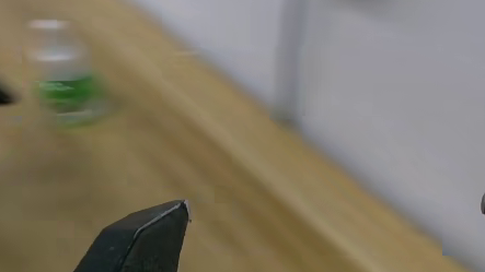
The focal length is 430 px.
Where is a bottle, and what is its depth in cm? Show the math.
Location: (69, 91)
Edges: (41, 78), (88, 62)
Size in the image = √((88 − 41)² + (78 − 62)²) = 50 px
True size ≈ 3.5 cm
Distance from the camera = focal length × true size ÷ size in the image = 430 × 3.5 ÷ 50 = 30.1 cm
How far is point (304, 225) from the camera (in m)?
0.29
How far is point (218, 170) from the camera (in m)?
0.31
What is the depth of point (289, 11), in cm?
30.6
